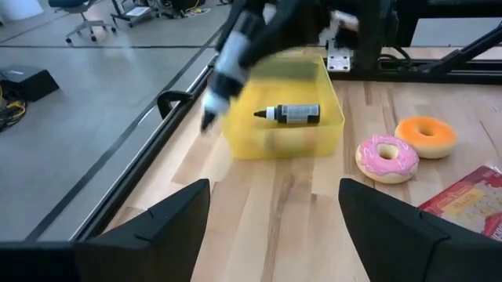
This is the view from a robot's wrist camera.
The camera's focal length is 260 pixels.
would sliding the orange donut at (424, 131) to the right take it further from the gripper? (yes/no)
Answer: Yes
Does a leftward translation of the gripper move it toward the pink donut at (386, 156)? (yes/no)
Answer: No
